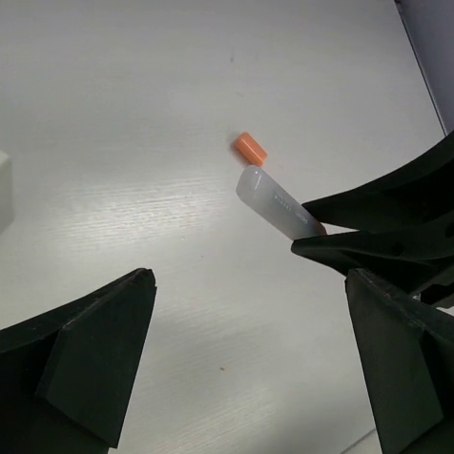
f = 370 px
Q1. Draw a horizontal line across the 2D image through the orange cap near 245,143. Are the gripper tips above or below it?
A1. below

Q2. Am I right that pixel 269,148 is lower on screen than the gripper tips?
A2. no

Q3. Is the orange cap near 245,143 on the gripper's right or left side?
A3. left

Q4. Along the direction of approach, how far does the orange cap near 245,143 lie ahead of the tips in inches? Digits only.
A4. 11.0

